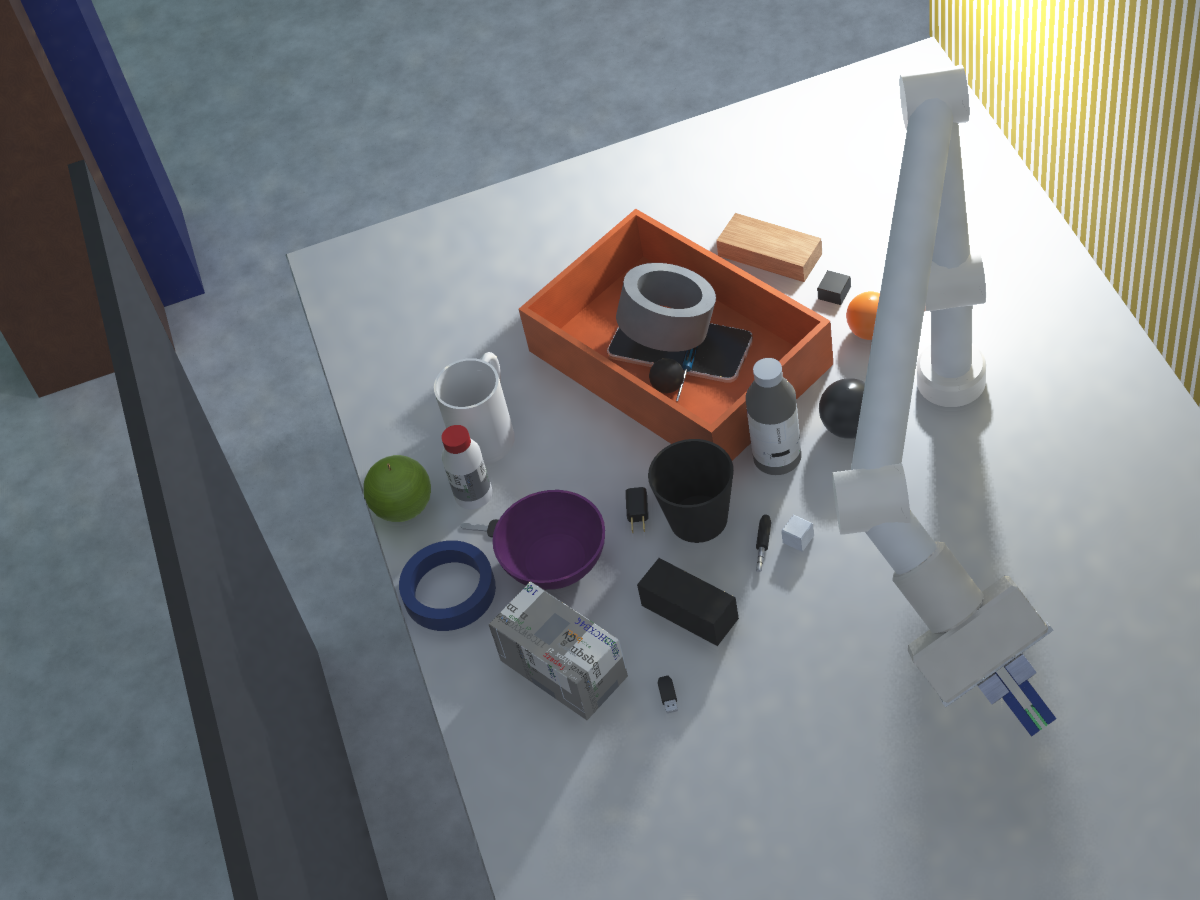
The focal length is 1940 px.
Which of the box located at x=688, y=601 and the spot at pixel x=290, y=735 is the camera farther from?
The spot at pixel x=290, y=735

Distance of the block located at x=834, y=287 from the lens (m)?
2.27 metres

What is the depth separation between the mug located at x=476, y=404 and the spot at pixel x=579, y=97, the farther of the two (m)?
1.72 metres

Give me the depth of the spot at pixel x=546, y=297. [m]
2.26 metres

